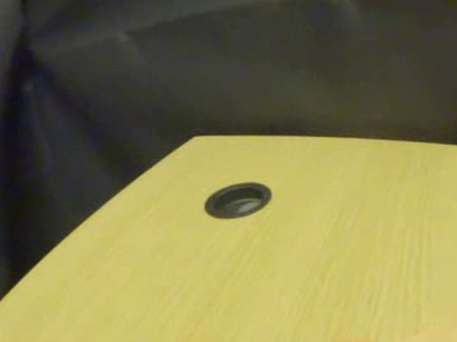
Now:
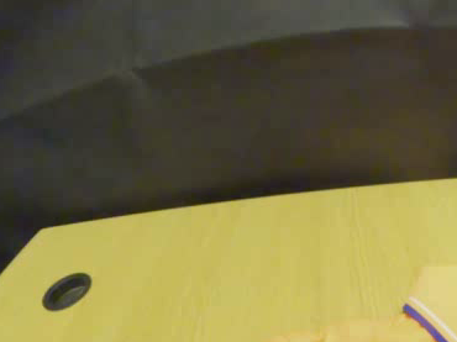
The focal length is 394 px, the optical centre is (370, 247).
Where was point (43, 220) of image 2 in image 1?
[189, 133]
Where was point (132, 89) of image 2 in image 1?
[338, 12]
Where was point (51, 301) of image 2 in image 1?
[215, 208]
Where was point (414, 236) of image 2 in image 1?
out of view
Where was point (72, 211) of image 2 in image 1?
[228, 128]
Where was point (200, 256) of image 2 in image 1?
[411, 191]
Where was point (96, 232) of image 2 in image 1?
[268, 150]
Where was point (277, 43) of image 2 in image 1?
out of view
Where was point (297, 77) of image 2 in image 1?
out of view
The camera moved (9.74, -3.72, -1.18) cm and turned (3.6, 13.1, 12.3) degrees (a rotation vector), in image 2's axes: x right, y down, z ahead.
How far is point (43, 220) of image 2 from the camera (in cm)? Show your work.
Same point in image 1: (189, 133)
Lens distortion: too large to triangulate
Depth ≈ 43.4 cm
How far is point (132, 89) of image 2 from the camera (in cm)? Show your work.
Same point in image 1: (338, 12)
Lens distortion: too large to triangulate
Depth ≈ 35.3 cm
